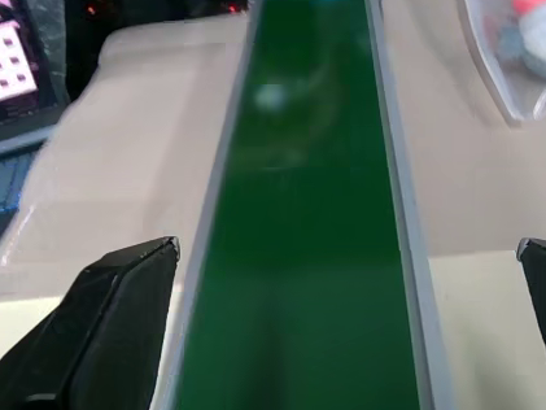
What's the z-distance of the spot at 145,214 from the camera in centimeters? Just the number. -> 32.9
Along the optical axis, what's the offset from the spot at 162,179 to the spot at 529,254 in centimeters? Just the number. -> -25.6
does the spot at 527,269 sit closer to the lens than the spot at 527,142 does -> yep
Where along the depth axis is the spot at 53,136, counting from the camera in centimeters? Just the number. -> 42.5
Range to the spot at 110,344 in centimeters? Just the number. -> 7.0
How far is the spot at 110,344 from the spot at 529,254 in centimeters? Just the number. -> 8.0
